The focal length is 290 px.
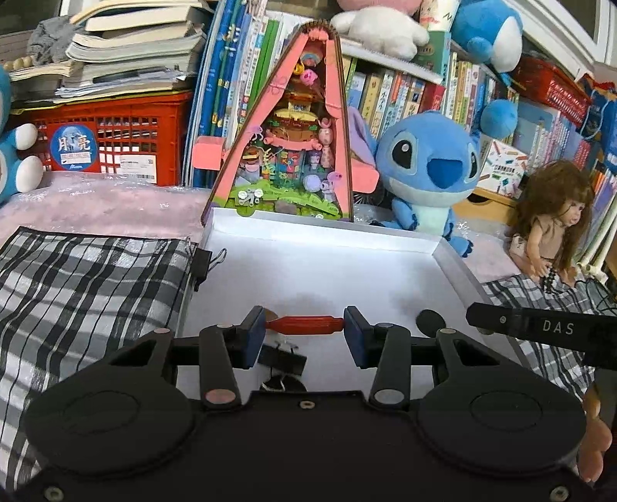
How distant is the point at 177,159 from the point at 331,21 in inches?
13.69

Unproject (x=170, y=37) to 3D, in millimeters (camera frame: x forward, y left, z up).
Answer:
(249, 162, 245)

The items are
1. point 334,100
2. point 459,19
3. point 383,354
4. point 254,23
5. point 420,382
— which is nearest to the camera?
point 383,354

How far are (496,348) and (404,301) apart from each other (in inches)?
4.56

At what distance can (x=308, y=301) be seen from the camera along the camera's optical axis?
0.839 feet

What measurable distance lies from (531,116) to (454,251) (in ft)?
1.337

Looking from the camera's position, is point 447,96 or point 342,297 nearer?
point 342,297

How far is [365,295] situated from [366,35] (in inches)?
14.73

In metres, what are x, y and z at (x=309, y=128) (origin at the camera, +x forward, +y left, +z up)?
(0.288, -0.003, 0.120)

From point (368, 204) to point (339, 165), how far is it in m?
0.145

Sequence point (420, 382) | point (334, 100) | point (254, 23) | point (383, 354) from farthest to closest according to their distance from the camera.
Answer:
point (254, 23) → point (334, 100) → point (420, 382) → point (383, 354)

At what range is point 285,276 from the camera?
27.3cm

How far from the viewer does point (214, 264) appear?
0.862 ft

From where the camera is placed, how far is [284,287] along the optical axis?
262mm

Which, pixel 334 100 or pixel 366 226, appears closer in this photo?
pixel 334 100

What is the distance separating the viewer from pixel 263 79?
1.087 feet

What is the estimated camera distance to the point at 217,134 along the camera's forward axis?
0.356m

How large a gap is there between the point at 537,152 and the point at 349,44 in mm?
423

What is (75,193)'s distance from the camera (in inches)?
11.58

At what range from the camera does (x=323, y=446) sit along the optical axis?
4.5cm

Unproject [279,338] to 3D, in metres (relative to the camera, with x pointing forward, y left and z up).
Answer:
(0.211, 0.021, -0.073)

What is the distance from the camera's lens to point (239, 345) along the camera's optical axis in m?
0.095
